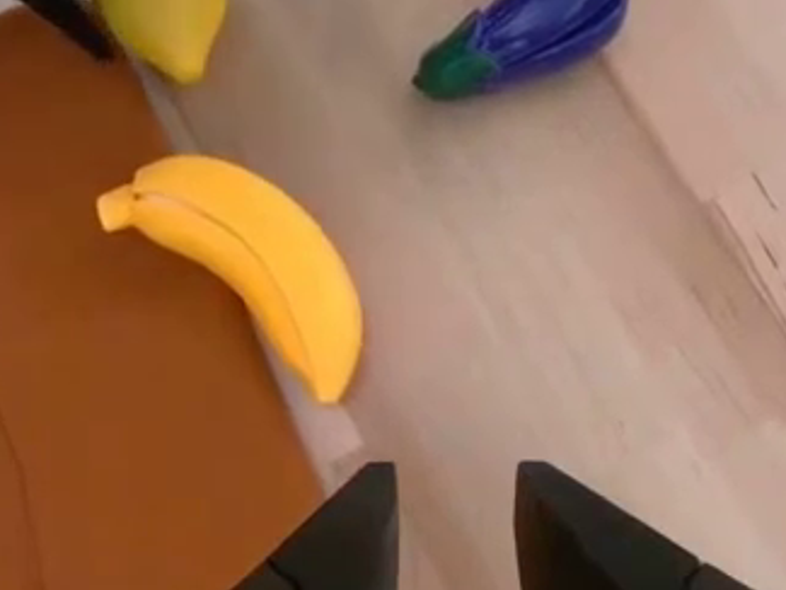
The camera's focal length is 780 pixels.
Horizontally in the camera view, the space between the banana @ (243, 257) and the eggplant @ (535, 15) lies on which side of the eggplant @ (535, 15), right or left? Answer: Left.
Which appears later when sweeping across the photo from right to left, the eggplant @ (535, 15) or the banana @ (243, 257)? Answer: The banana.
